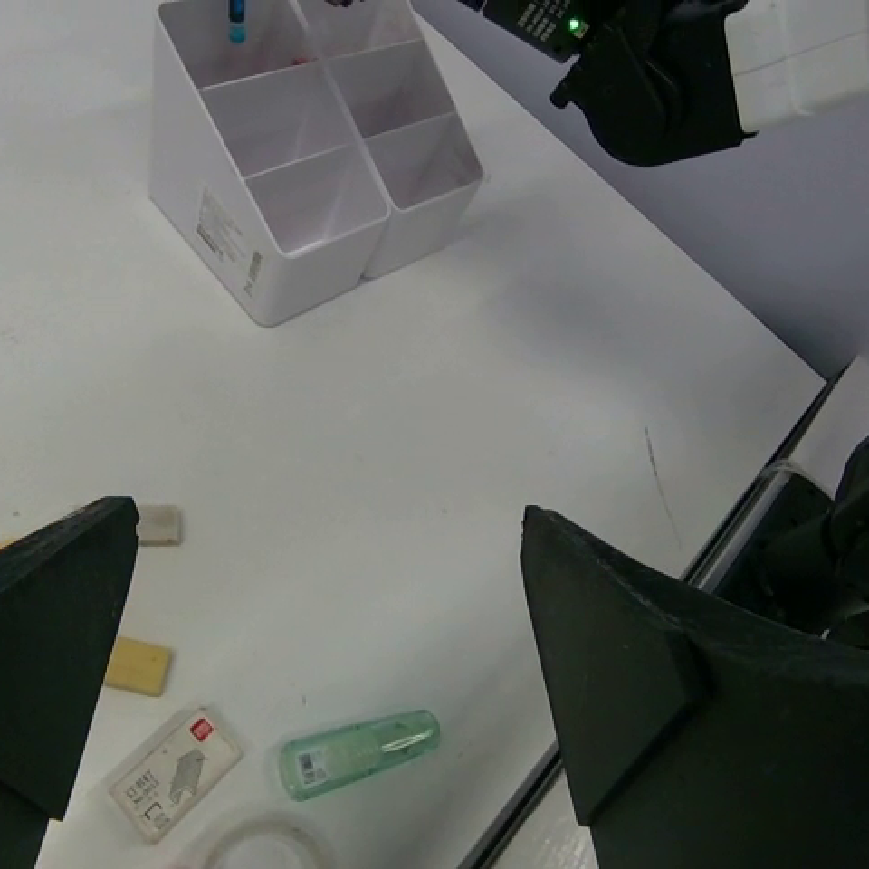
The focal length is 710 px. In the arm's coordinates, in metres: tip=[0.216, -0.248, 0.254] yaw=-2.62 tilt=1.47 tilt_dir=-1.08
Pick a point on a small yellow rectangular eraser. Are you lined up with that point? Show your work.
Small yellow rectangular eraser: at (138, 665)
Going straight down, the gripper lands at: (195, 730)
Gap right in the image ~ -0.030 m
Gap up in the image ~ 0.028 m
Image right, in the arm's axes = (cos(yaw), sin(yaw)) = (cos(-2.62), sin(-2.62)) = (-0.867, -0.498)
Image up, in the arm's axes = (-sin(yaw), cos(yaw)) = (0.498, -0.867)
Move = gap right * image right + gap up * image up = -0.030 * (-0.867, -0.498) + 0.028 * (0.498, -0.867) = (0.040, -0.009) m
Goal = tip + move = (0.216, -0.248) + (0.040, -0.009) = (0.256, -0.257) m
Length of the move = sqrt(0.040**2 + (-0.009)**2) = 0.041 m
Lined up (within 0.02 m)? 0.041 >= 0.02, so no
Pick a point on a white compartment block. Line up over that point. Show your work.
White compartment block: at (314, 162)
Going straight down, the gripper lands at: (195, 730)
Gap right in the image ~ 0.022 m
Gap up in the image ~ 0.319 m
Image right, in the arm's axes = (cos(yaw), sin(yaw)) = (cos(-2.62), sin(-2.62)) = (-0.867, -0.498)
Image up, in the arm's axes = (-sin(yaw), cos(yaw)) = (0.498, -0.867)
Move = gap right * image right + gap up * image up = 0.022 * (-0.867, -0.498) + 0.319 * (0.498, -0.867) = (0.140, -0.288) m
Goal = tip + move = (0.216, -0.248) + (0.140, -0.288) = (0.356, -0.536) m
Length of the move = sqrt(0.140**2 + (-0.288)**2) = 0.320 m
Lined up before moving (within 0.02 m)? 0.320 >= 0.02, so no
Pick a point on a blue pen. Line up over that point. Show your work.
Blue pen: at (238, 28)
Going straight down, the gripper lands at: (195, 730)
Gap right in the image ~ -0.038 m, after correcting for the viewing angle (in raw pixels, the point is right of the landing spot)
Gap up in the image ~ 0.386 m
Image right, in the arm's axes = (cos(yaw), sin(yaw)) = (cos(-2.62), sin(-2.62)) = (-0.867, -0.498)
Image up, in the arm's axes = (-sin(yaw), cos(yaw)) = (0.498, -0.867)
Move = gap right * image right + gap up * image up = -0.038 * (-0.867, -0.498) + 0.386 * (0.498, -0.867) = (0.225, -0.316) m
Goal = tip + move = (0.216, -0.248) + (0.225, -0.316) = (0.441, -0.564) m
Length of the move = sqrt(0.225**2 + (-0.316)**2) = 0.388 m
Lined up before moving (within 0.02 m)? 0.388 >= 0.02, so no
